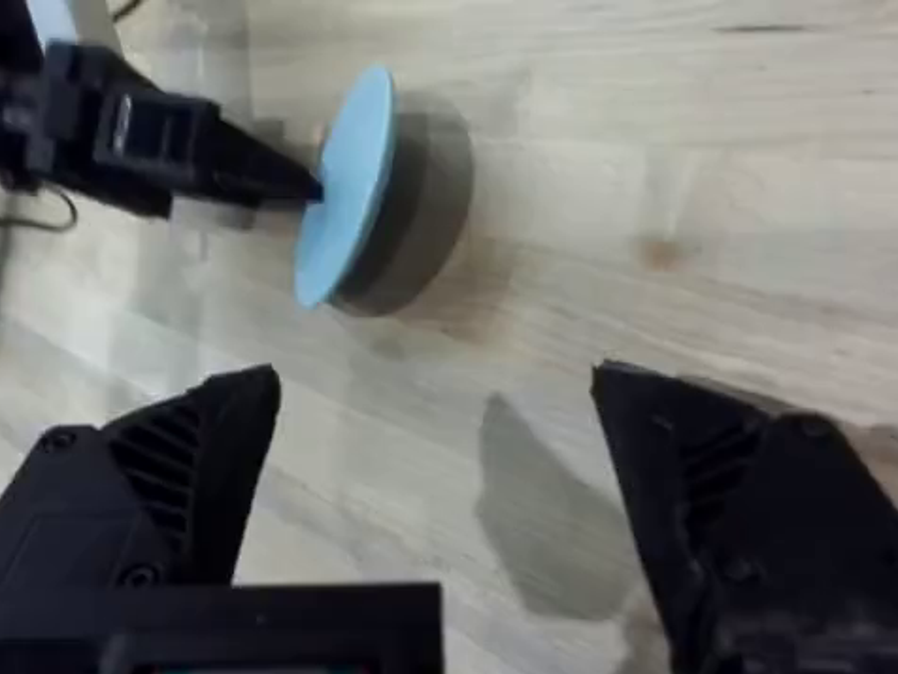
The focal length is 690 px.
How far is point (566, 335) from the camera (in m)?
0.272
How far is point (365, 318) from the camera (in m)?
0.340
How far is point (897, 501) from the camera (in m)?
0.200
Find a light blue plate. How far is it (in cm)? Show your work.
Location: (357, 151)
Edges: (316, 306), (382, 67)
Apparent size = sqrt((382 - 316)^2 + (306 - 67)^2) = 248 px
Physical size ≈ 10.7 cm
Distance from the camera = focal length * physical size / apparent size = 690 * 10.7 / 248 = 29.8 cm
